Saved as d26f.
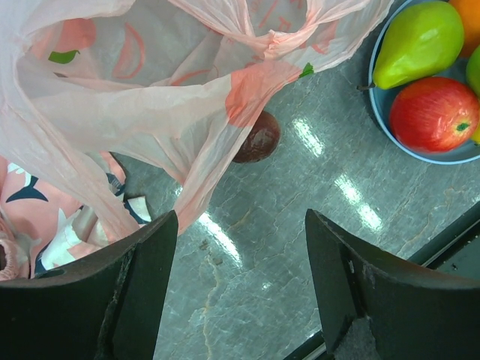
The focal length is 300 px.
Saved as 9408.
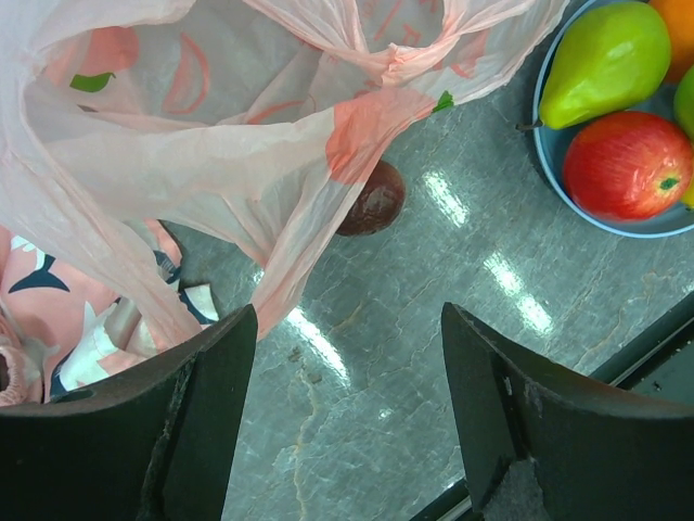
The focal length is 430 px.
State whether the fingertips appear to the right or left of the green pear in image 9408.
left
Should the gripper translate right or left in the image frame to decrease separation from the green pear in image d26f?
right
